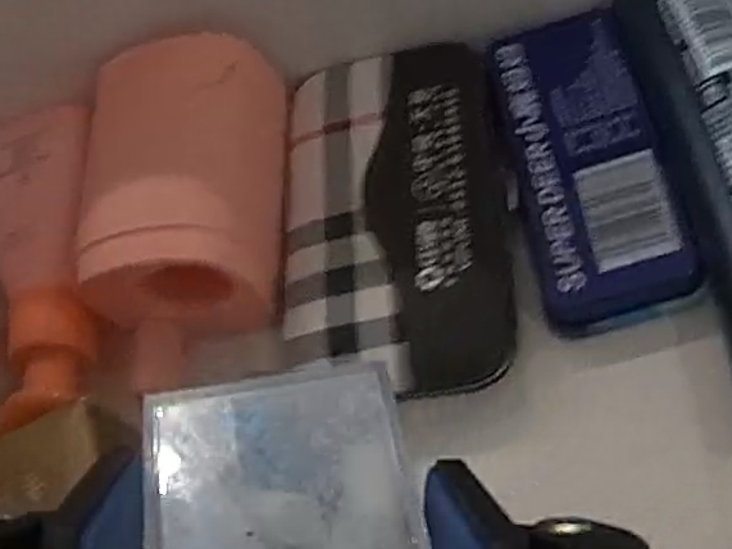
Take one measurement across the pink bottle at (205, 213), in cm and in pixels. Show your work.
Actual size ≈ 5.4 cm
Edge pixels: (82, 209), (281, 216)
Apparent size = √((281 − 82)² + (216 − 209)²) = 199 px
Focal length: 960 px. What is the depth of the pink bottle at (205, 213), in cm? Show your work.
Distance from the camera = focal length × actual size / apparent size = 960 × 5.4 / 199 = 26.1 cm
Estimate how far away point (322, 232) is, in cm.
26.1
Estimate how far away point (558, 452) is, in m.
0.23
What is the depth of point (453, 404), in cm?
24.5
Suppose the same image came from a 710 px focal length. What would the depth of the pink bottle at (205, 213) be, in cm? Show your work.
Distance from the camera = focal length × actual size / apparent size = 710 × 5.4 / 199 = 19.3 cm
